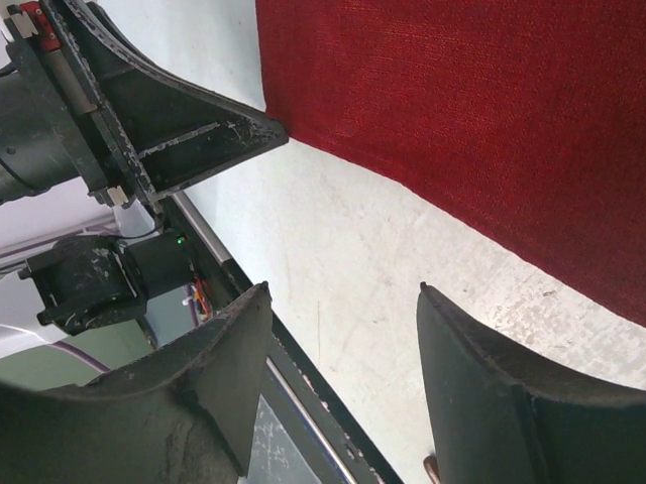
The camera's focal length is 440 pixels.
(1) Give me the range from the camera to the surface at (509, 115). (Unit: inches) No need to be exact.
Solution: 6in, roughly.
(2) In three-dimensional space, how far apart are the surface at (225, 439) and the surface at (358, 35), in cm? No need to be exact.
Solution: Close to 18cm.
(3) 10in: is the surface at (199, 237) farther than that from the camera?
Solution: yes
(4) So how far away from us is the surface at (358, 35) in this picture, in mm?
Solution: Approximately 198mm.
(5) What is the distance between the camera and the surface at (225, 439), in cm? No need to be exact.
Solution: About 9cm from the camera.
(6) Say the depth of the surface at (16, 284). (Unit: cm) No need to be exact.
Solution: I'd say 40cm.
